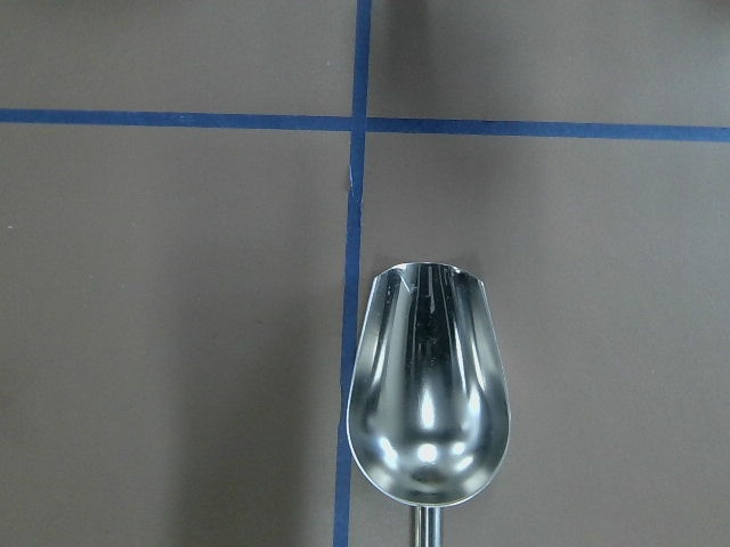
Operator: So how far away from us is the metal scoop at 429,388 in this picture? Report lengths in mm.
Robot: Somewhere near 338 mm.
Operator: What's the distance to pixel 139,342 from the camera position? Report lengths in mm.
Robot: Approximately 364 mm.
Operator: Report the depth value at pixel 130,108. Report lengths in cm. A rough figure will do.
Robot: It's about 37 cm away.
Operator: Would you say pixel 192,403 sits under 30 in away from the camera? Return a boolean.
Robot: true
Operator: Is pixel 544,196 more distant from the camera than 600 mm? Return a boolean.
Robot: false
